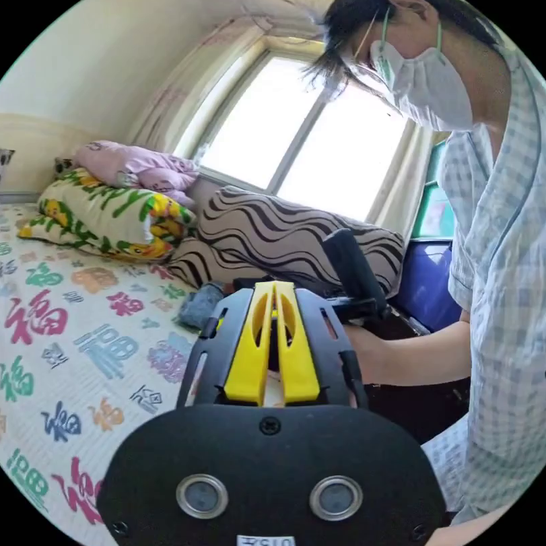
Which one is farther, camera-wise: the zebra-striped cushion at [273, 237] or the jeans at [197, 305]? The zebra-striped cushion, it's more distant.
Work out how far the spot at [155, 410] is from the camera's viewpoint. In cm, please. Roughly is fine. 30 centimetres, roughly.
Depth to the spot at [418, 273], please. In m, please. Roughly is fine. Estimated at 0.71 metres.
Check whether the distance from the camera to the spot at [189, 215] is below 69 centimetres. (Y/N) N
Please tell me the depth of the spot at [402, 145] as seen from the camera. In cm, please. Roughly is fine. It's roughly 111 centimetres from the lens.
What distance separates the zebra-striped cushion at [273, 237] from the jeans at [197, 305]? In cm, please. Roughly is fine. approx 46 centimetres
